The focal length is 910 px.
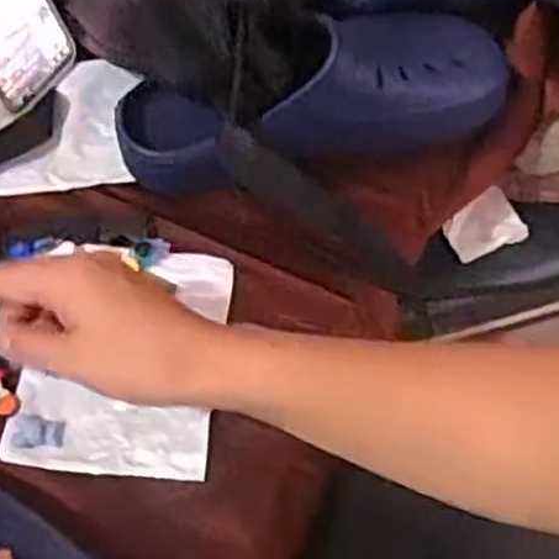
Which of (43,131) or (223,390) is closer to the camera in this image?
(223,390)

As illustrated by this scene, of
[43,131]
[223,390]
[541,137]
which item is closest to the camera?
[223,390]

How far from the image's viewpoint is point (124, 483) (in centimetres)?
49.9

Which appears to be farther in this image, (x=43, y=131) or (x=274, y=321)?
(x=43, y=131)

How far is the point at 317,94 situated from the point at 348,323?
0.143 meters

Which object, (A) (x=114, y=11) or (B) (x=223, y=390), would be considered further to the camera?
(A) (x=114, y=11)

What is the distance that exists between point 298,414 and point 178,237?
0.175m

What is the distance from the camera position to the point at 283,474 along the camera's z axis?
52.0 cm

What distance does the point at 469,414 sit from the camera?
1.456ft

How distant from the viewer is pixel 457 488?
1.509 feet

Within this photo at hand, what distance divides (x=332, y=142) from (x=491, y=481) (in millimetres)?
239

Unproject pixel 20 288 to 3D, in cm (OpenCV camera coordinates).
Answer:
(-12.8, 0.4, 44.2)

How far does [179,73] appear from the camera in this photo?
57.7 centimetres

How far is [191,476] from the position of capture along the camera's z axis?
19.78 inches

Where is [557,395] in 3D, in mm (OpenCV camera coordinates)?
(132, 55, 445)

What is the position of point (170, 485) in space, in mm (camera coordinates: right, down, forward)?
(-60, 113, 499)

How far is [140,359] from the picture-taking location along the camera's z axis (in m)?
0.429

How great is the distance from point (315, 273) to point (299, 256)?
1.6 cm

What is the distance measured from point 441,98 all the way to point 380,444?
0.247 meters

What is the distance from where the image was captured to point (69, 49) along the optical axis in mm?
654

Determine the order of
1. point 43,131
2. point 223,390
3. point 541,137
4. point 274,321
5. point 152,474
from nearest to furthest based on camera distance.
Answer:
point 223,390 → point 152,474 → point 274,321 → point 43,131 → point 541,137

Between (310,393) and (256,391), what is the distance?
2.6cm

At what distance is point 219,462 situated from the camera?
0.510 m
